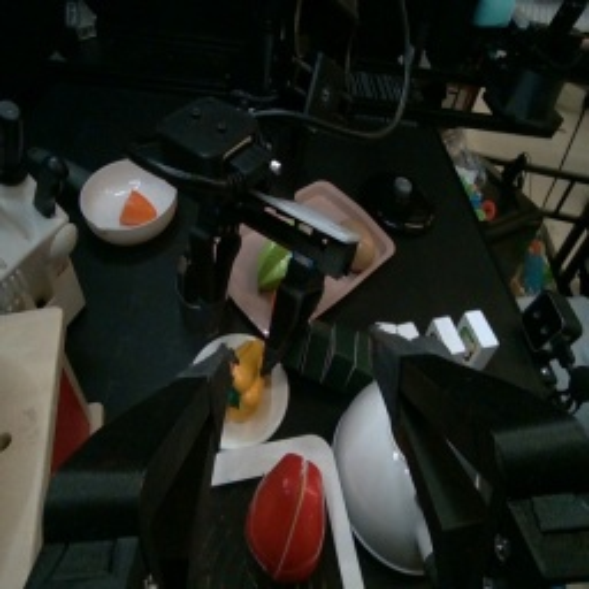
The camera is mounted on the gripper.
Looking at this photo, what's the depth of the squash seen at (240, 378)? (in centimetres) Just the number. 34.5
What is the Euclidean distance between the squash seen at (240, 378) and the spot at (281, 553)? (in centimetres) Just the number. 13.0
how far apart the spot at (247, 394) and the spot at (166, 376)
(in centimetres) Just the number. 10.1
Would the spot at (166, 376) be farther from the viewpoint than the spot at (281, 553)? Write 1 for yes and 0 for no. 1
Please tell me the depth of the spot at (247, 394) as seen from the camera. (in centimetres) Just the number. 34.7
